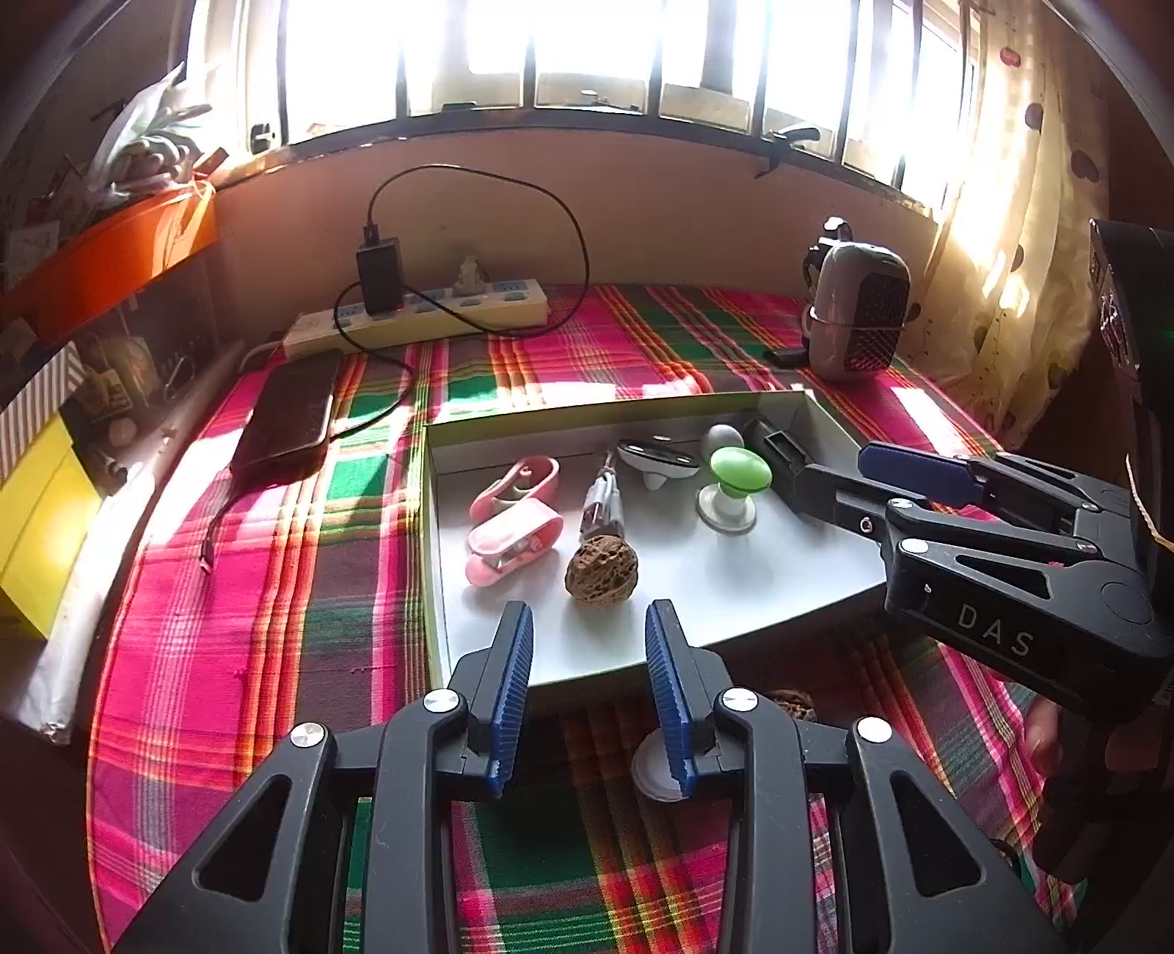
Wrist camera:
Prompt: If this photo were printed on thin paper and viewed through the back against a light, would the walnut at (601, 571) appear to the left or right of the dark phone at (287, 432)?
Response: Left.

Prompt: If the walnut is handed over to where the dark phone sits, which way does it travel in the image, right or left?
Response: Left.

